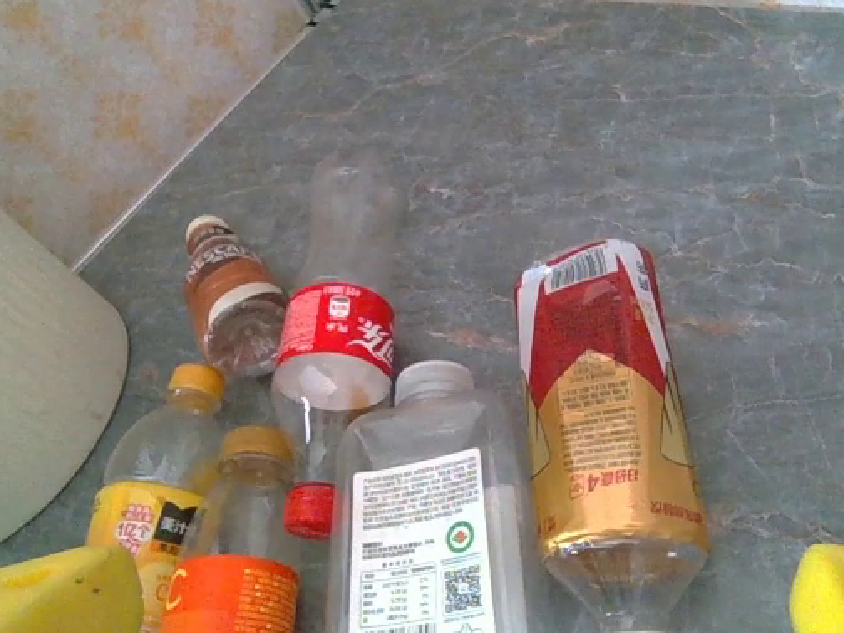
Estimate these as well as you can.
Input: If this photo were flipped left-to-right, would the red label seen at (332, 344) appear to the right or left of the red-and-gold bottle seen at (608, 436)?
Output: Right
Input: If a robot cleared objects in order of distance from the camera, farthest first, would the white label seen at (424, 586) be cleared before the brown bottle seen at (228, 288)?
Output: No
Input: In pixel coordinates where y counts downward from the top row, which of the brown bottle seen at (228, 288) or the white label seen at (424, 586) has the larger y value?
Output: The white label
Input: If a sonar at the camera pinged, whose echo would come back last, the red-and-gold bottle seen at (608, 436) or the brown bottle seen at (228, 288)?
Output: The brown bottle
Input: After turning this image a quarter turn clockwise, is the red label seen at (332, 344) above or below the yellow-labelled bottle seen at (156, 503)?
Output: Below
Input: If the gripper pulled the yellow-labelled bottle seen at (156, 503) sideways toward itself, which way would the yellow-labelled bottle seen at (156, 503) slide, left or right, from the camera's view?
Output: Right
